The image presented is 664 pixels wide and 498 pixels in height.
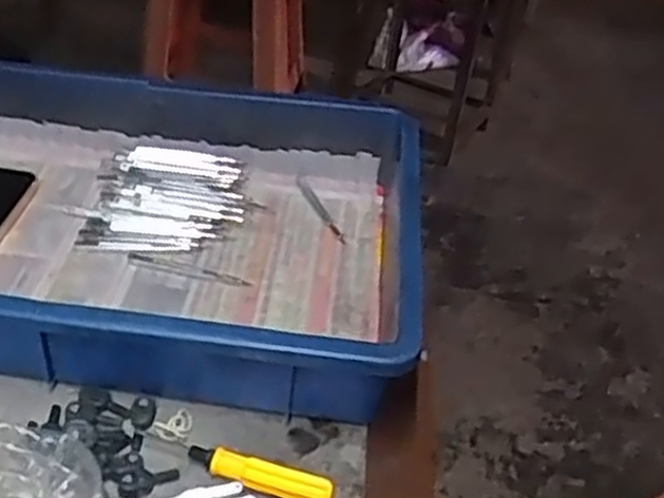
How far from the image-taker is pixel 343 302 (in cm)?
59.1

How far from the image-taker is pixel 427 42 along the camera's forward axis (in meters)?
2.09

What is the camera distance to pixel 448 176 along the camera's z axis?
180.2 centimetres

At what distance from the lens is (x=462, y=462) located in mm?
1270

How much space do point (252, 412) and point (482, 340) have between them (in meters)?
0.99

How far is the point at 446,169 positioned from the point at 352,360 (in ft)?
4.59

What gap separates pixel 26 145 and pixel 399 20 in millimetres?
1516

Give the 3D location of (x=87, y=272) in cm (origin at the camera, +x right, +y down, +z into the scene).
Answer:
(-17.6, 1.7, 59.1)

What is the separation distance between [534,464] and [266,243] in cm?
78.8

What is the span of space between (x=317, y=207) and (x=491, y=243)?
1.01 m

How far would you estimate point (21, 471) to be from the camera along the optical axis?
0.43 meters

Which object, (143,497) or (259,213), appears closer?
(143,497)

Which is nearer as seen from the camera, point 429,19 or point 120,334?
point 120,334

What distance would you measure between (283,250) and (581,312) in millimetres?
973

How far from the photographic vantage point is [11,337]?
1.561 feet

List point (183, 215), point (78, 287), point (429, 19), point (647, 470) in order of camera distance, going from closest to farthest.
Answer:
point (78, 287), point (183, 215), point (647, 470), point (429, 19)

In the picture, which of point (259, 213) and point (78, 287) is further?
point (259, 213)

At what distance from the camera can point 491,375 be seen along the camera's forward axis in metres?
1.40

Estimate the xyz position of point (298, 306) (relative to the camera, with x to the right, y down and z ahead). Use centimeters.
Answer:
(-2.4, 4.0, 58.7)

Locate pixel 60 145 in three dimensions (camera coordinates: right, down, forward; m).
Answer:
(-0.236, -0.090, 0.704)

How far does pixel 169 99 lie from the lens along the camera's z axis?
2.179 ft

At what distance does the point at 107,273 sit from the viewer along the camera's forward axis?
0.59m

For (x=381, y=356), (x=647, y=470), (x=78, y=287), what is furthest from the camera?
(x=647, y=470)
